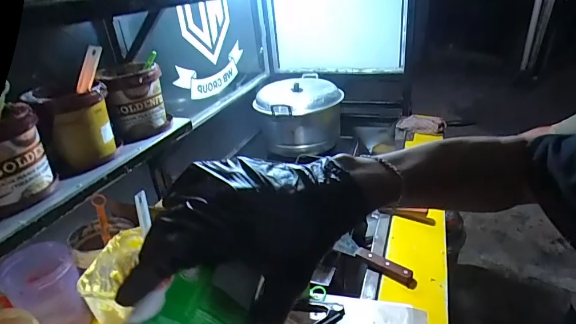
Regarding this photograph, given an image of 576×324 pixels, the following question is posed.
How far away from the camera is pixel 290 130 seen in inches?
50.58

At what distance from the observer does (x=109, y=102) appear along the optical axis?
713 mm

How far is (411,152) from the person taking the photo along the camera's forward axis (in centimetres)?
32.9

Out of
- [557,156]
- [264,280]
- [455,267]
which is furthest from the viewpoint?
[455,267]

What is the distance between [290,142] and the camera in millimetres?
1324

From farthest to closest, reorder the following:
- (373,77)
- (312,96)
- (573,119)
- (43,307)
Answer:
(373,77), (312,96), (573,119), (43,307)

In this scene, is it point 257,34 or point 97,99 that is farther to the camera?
point 257,34

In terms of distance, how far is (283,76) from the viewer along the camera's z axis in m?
1.70

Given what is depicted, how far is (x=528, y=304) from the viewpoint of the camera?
184.4 centimetres

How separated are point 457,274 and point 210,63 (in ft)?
5.84

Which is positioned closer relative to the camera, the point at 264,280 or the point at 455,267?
the point at 264,280

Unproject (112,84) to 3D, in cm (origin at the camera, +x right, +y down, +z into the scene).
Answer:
(-33.7, -14.9, 70.0)

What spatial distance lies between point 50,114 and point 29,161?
109mm

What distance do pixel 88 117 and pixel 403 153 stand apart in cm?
54.1

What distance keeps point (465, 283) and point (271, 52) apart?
1599 mm

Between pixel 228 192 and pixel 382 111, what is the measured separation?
1.50 m

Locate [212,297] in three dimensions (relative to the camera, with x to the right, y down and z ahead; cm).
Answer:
(-4.7, 8.4, 22.6)

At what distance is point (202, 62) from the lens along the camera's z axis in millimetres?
1224

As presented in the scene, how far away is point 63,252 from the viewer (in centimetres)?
68.4

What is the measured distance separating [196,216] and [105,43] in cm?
72.1

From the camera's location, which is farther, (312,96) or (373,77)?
(373,77)

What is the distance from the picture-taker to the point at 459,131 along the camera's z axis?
4.680 feet

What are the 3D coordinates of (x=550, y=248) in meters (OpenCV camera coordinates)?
(1.479, 0.485, 2.054)
